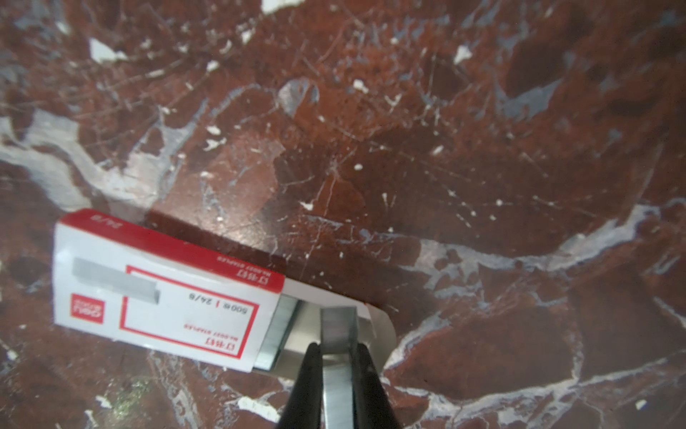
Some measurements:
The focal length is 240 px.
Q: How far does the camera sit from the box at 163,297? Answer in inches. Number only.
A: 3.2
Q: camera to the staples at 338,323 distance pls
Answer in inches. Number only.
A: 3.5
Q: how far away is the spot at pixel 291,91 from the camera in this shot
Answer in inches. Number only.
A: 2.8
